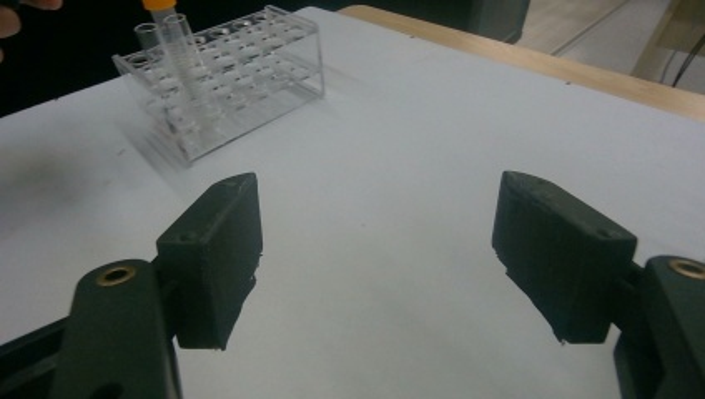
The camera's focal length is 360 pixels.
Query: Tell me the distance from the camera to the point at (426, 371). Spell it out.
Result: Eighteen centimetres
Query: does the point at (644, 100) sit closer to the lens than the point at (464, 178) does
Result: No
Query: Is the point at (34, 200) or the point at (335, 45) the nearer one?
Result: The point at (34, 200)
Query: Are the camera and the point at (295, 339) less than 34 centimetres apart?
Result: Yes
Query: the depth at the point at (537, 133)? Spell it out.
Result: Thirty-one centimetres
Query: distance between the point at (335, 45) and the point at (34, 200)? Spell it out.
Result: Thirty-five centimetres
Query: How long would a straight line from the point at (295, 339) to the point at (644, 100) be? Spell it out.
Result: Forty-three centimetres
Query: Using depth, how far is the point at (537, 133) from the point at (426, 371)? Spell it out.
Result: Twenty-three centimetres
